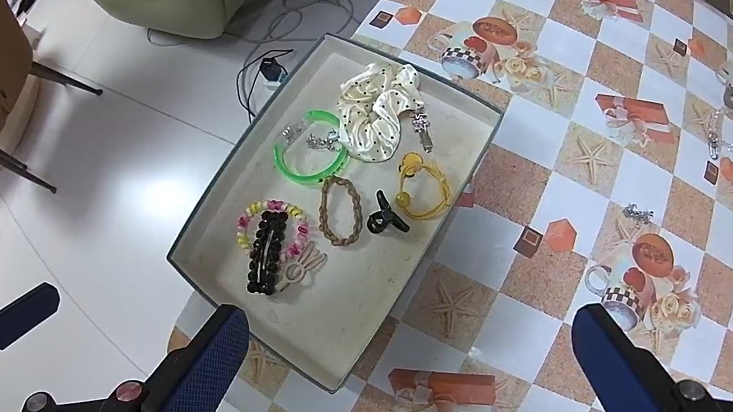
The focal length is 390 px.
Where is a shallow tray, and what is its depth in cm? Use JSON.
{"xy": [220, 204], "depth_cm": 36.8}
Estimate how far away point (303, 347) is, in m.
0.324
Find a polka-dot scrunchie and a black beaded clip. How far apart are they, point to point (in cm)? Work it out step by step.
Polka-dot scrunchie: pixel (379, 113), depth ≈ 34.7 cm
Black beaded clip: pixel (265, 251), depth ≈ 33.9 cm
Difference across the image ≈ 16.5 cm
Depth difference = 34.7 - 33.9 = 0.8 cm
Straight-line distance = √(difference across the image² + depth difference²) = √(16.5² + 0.8²) = 16.5 cm
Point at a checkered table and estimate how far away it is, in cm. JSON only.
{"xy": [545, 160], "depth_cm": 36.3}
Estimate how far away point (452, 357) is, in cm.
31.8
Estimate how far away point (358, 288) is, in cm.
33.7
